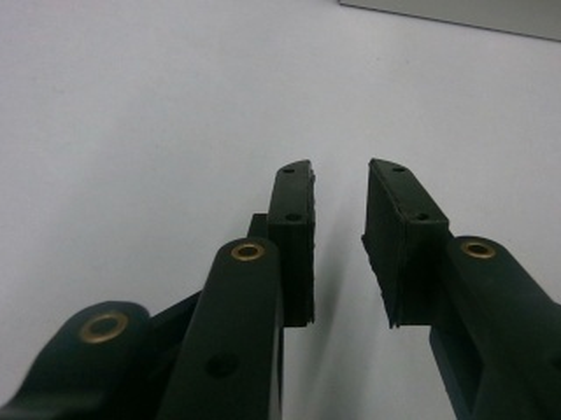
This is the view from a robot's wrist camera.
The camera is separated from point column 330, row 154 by 14.7 centimeters.
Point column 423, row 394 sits 11.1 centimeters from the camera.
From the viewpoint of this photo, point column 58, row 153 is 14.3 centimeters away.
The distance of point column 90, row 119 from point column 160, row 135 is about 2.7 centimeters.
